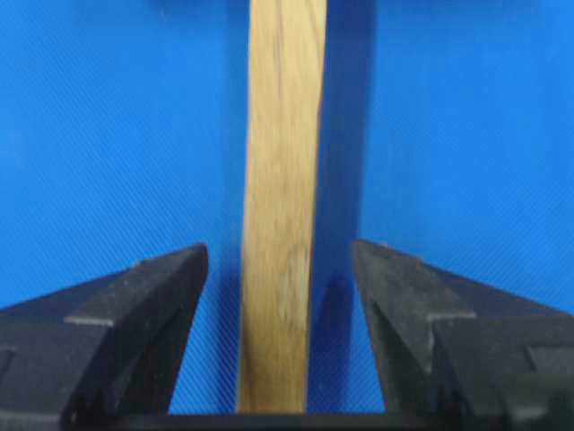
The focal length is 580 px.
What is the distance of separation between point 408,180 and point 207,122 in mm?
65

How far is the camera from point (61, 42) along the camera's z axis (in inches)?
7.40

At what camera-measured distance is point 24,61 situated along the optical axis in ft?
0.611

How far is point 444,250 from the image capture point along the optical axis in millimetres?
176

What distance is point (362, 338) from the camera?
16.8 cm

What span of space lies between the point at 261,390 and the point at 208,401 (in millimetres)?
16

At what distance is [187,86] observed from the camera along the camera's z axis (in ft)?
0.609

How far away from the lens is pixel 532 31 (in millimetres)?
195

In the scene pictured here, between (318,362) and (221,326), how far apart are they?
0.098 feet

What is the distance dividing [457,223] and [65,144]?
0.123 meters

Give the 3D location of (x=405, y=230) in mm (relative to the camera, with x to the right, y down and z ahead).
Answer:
(37, 2, 177)

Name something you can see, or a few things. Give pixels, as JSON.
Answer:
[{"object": "wooden handle", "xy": [280, 225]}]

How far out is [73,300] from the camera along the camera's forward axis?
0.100m

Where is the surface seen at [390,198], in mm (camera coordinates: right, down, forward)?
(33, -8, 180)

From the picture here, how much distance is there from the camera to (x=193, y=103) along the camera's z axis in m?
0.184
